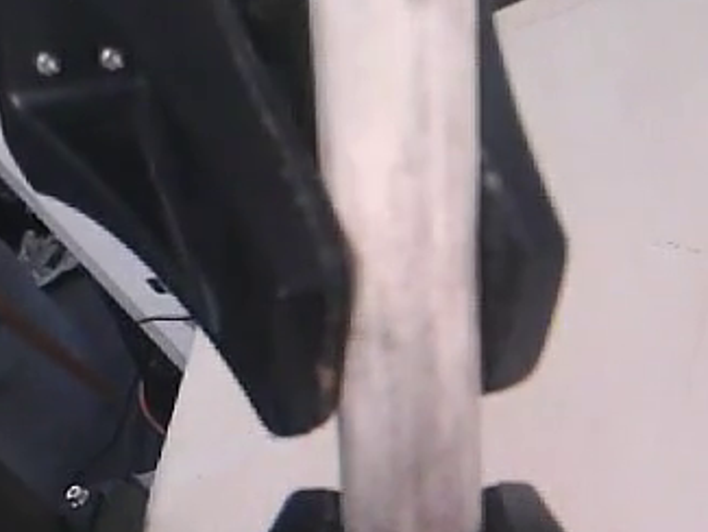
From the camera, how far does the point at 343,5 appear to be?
87 millimetres

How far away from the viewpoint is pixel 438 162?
90 mm

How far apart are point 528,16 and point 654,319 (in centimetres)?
31.1

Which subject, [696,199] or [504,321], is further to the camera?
[696,199]

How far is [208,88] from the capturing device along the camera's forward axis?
9.7 centimetres

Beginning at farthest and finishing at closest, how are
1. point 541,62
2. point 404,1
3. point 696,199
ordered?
point 541,62 → point 696,199 → point 404,1

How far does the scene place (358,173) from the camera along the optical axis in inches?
3.57

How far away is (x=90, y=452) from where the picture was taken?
2231 mm

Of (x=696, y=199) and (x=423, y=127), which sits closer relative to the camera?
(x=423, y=127)

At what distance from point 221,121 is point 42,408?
2.475 metres

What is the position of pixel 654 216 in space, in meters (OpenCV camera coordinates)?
(0.137, -0.022, 0.486)

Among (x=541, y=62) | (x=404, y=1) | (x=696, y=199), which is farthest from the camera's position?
(x=541, y=62)

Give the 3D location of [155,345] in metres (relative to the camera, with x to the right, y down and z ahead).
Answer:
(-0.277, 0.112, 1.516)

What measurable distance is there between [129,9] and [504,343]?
4.8 cm

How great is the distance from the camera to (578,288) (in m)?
0.475

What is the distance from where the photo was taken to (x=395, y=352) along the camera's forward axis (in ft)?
0.309

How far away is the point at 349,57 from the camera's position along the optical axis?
3.47 inches

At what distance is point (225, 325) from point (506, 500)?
3.4cm

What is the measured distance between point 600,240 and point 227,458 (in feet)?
0.663

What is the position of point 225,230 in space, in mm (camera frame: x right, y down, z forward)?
(-12, -3, 98)

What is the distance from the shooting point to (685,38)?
1.908ft

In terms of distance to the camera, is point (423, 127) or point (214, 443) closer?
point (423, 127)

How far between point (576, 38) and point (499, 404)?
0.283 meters
